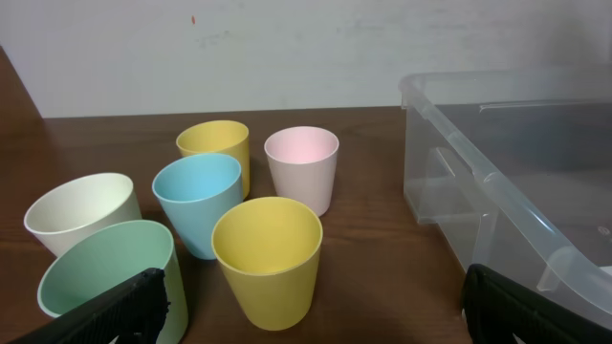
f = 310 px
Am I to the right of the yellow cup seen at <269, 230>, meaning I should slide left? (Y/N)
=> Y.
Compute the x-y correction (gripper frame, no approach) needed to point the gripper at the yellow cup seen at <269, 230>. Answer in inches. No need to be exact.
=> 1in to the left; 3in down.
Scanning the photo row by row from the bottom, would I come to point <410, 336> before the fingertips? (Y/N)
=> Y.
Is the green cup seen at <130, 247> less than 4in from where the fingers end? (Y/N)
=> N.
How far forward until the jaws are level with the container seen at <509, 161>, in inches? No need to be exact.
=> About 11in.
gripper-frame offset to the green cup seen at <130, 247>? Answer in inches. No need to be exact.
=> 5in to the left; 3in down; 4in forward.
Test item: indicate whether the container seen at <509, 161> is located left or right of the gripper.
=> Right.
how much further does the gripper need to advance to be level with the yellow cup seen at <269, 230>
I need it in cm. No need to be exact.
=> About 14cm.
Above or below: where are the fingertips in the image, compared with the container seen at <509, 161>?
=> Below.
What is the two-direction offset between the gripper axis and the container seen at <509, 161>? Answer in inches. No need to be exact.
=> 10in to the right; 3in down.
